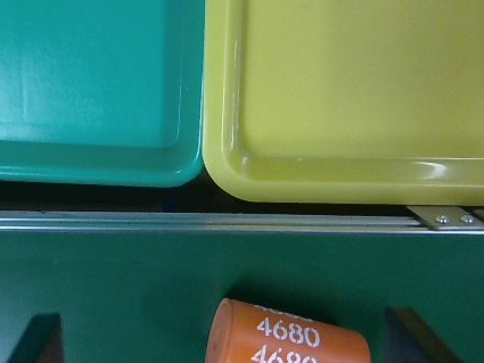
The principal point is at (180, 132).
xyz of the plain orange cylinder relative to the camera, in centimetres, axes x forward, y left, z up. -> (28.3, -4.8, -11.9)
